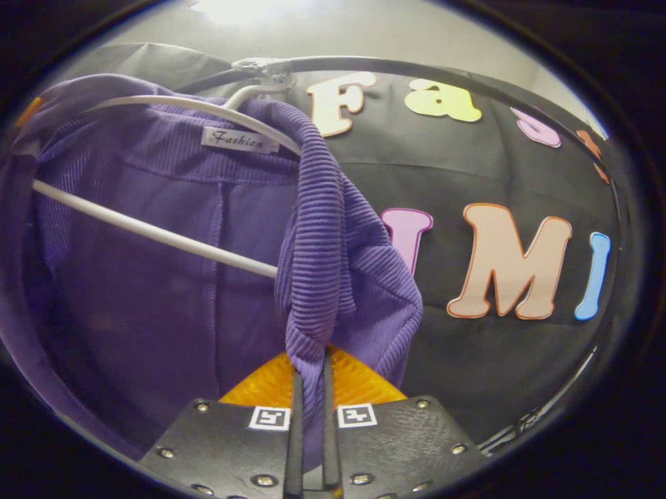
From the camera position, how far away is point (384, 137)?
1.700 ft

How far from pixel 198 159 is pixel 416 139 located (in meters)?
0.551

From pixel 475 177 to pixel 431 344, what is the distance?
46.9 cm

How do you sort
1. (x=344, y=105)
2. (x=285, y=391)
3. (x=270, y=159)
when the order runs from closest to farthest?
(x=285, y=391) < (x=270, y=159) < (x=344, y=105)

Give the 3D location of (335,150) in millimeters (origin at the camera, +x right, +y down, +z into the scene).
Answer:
(13, -314, 565)

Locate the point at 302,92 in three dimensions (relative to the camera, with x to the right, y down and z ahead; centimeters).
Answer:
(-9.8, -70.3, 65.7)

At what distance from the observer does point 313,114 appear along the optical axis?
613mm

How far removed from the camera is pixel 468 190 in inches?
16.96

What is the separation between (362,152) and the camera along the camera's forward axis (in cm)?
53.6

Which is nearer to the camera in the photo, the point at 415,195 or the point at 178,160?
the point at 178,160

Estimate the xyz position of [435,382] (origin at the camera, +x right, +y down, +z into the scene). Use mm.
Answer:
(286, 395, 443)

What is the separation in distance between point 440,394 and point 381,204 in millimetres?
597

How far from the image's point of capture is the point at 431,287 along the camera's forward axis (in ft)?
1.552

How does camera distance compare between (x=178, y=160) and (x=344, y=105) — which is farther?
(x=344, y=105)

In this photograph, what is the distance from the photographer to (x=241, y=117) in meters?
0.110

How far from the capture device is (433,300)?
1.549ft

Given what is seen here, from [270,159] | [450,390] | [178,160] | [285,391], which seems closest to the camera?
[285,391]

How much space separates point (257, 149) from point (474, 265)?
48.6 centimetres

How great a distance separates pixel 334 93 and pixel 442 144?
432 mm

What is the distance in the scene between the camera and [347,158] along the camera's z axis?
21.58 inches

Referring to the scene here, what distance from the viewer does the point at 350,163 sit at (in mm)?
544

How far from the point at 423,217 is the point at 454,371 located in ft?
1.487

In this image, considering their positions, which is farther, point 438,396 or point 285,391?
point 438,396
